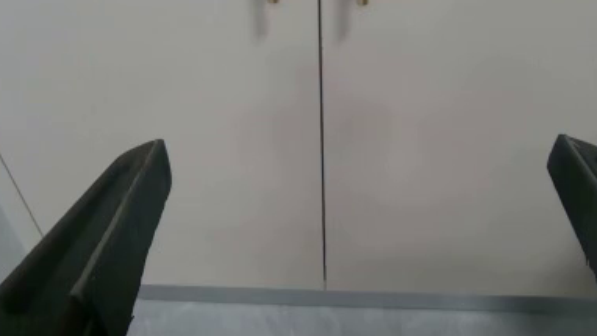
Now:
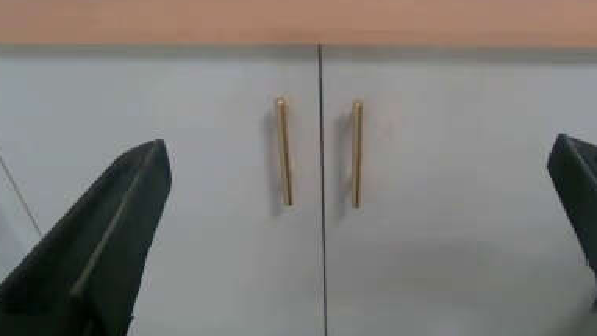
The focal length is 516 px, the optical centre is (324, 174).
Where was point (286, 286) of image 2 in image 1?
[274, 153]
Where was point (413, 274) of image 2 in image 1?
[434, 131]
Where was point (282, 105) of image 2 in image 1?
out of view
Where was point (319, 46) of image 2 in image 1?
out of view
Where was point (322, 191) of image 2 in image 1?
out of view
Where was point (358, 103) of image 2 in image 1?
out of view
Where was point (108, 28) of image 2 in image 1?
out of view
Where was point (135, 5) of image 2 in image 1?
out of view
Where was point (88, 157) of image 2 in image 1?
out of view
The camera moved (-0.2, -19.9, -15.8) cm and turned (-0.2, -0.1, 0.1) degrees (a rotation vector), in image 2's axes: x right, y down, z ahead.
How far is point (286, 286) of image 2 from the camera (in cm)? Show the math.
Same point in image 1: (274, 153)
Lens distortion: small
With the camera's turn undone = (274, 153) rotated by (0.2, 0.1, -0.1) degrees = (275, 151)
Disparity in y = 151 − 286 = -135 px
Pixels from centre = 151 − 174 = -23 px
Depth = (focal length × move down − pixels from centre × move ahead) / disparity = (516 × (-19.9) − (-23) × (-15.8)) / (-135) = (-10268.4 − 363.4) / (-135) = -10631.8 / (-135) = 78.8 cm
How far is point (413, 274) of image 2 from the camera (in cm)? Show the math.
Same point in image 1: (434, 131)
Lens distortion: small
With the camera's turn undone = (434, 131) rotated by (0.2, 0.1, -0.1) degrees = (435, 129)
Disparity in y = 129 − 274 = -145 px
Pixels from centre = 129 − 174 = -45 px
Depth = (focal length × move down − pixels from centre × move ahead) / disparity = (516 × (-19.9) − (-45) × (-15.8)) / (-145) = (-10268.4 − 711) / (-145) = -10979.4 / (-145) = 75.7 cm
